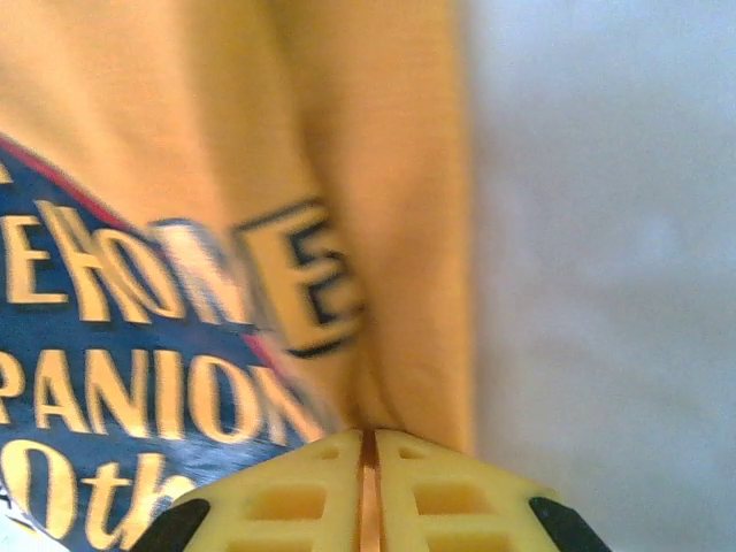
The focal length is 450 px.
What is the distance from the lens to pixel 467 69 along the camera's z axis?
2.73 inches

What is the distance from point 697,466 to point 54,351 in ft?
0.46

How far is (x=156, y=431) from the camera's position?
108 mm

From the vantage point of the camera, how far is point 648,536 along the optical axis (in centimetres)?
7.7

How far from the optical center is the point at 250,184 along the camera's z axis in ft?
0.27

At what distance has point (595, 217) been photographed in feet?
0.22

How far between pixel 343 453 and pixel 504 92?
0.211ft

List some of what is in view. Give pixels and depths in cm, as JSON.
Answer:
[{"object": "yellow cloth", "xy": [345, 138], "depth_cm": 7.9}]

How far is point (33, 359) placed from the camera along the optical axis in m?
0.12

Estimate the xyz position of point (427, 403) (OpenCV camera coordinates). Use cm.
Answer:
(1.1, 2.3, 8.6)

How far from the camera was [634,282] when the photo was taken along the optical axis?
67mm

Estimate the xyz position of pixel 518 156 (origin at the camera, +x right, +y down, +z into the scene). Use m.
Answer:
(0.023, -0.019, 0.070)

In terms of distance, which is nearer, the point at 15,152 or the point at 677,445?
the point at 677,445

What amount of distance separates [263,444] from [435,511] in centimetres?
4.4

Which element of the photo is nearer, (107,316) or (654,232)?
(654,232)

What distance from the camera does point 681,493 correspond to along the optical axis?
7.3 centimetres

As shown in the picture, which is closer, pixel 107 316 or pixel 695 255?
pixel 695 255

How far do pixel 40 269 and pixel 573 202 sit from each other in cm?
11.9
